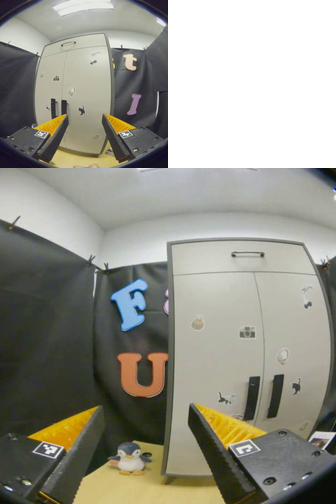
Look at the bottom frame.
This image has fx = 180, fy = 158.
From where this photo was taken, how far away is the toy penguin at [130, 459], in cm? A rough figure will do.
53cm.
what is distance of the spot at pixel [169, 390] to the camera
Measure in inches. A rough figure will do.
17in.
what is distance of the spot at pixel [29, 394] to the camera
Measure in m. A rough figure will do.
0.54m.
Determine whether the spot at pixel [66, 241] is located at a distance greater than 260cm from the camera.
No.
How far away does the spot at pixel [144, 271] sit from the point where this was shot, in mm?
1047mm.
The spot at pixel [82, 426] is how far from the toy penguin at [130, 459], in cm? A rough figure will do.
67cm.
